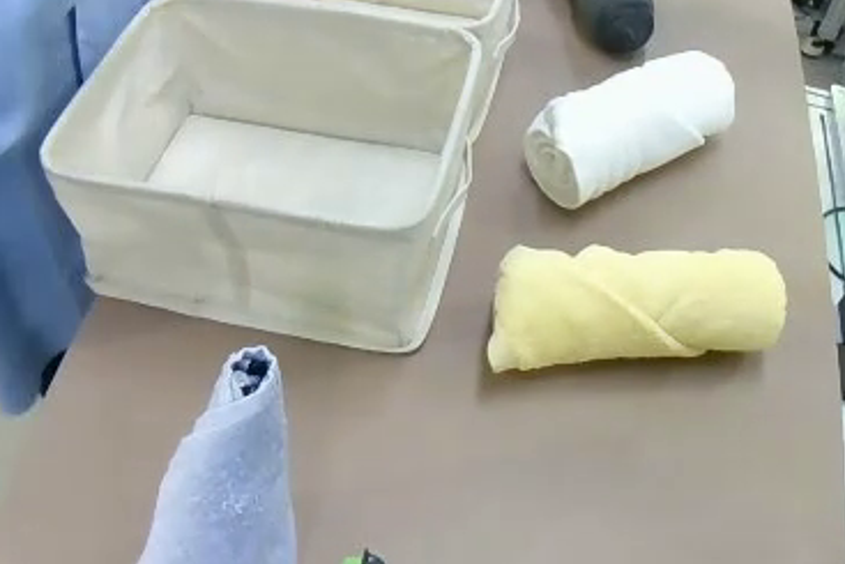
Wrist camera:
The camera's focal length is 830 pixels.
### In this image, is the white roll at pixel (629, 130) narrower than 4 cm? Reply YES or NO.
NO

### Estimate the true distance between the lavender-blue cone at pixel (217, 553) and the white roll at pixel (629, 130).
47.2 cm

### What depth would a depth sensor at the camera report for the yellow roll at pixel (634, 309)?
57.8 cm

### the lavender-blue cone at pixel (217, 553) or the white roll at pixel (629, 130) nearer to camera
The lavender-blue cone

